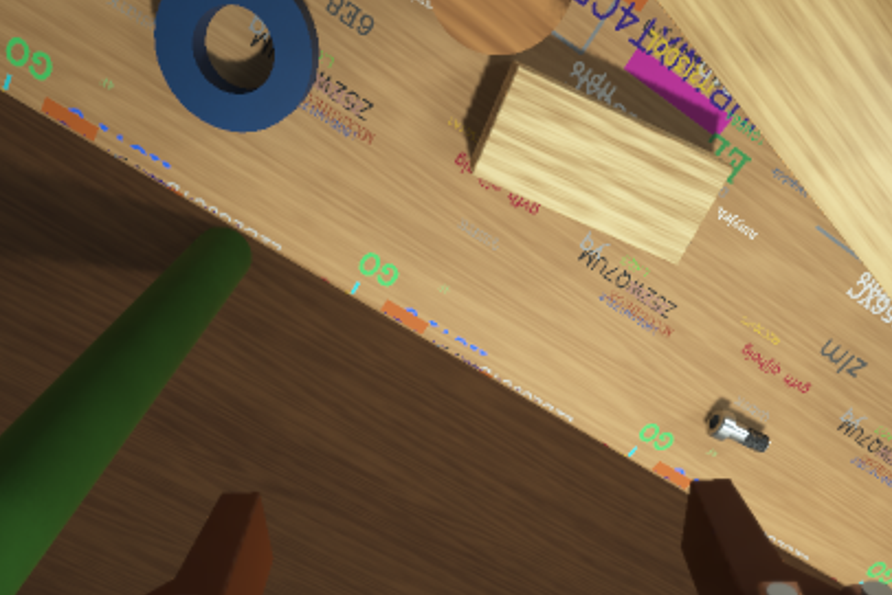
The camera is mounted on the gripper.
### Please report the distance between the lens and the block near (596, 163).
317 mm.

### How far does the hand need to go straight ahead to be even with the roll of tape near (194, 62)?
207 mm.

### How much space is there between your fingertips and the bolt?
271 mm.

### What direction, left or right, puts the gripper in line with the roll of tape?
Left.

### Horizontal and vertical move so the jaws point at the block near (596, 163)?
52 mm to the right; 27 mm up.

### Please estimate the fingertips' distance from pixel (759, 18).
265 mm.

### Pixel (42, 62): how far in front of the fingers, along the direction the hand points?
226 mm.

